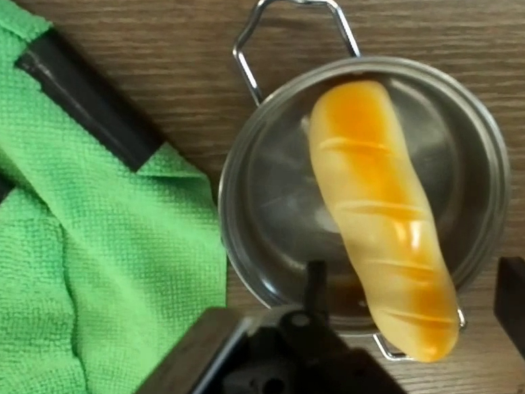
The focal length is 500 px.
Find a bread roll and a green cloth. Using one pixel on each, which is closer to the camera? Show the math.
Bread roll: pixel (379, 207), depth ≈ 16.0 cm
Green cloth: pixel (132, 260), depth ≈ 18.9 cm
Compare the depths: 16.0 < 18.9
Answer: bread roll
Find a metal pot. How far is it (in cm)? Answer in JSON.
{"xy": [274, 194], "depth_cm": 19.1}
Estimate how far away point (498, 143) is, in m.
0.161
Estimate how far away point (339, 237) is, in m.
0.199
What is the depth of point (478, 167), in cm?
17.7
